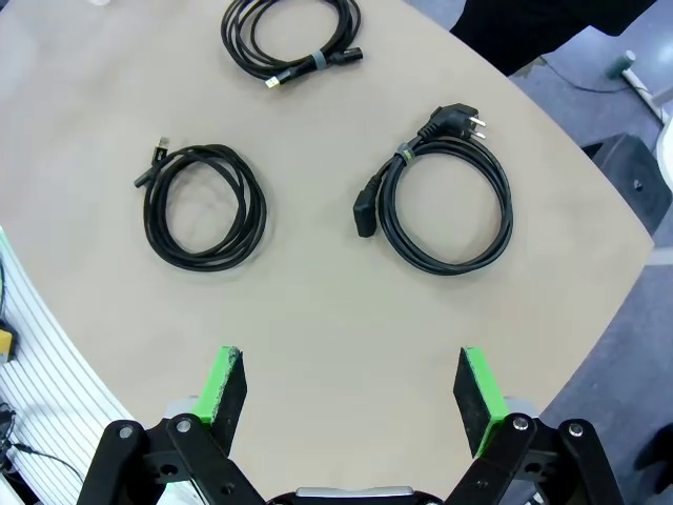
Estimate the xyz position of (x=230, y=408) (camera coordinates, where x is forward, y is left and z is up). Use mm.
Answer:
(113, 34, -47)

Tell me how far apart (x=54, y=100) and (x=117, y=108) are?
0.469ft

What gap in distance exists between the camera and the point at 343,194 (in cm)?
38.3

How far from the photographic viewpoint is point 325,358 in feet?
1.243

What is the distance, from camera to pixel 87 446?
0.546 metres

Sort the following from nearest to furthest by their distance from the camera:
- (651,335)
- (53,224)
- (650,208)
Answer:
(53,224)
(650,208)
(651,335)

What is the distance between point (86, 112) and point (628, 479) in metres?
2.219

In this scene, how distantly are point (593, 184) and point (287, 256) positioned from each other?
360 mm

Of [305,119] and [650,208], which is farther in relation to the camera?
[650,208]

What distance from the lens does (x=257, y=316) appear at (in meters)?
0.384

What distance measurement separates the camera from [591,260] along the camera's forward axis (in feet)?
1.195

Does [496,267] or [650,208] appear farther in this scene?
[650,208]

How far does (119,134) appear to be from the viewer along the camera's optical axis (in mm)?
401

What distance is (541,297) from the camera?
1.204 feet

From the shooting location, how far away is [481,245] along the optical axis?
1.223ft

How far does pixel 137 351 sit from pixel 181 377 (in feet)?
0.209

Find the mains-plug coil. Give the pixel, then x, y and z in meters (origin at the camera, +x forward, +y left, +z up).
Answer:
[452, 263], at (0.373, -0.117, -0.002)

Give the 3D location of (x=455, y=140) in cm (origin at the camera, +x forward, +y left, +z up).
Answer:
(37.3, -12.5, 12.8)
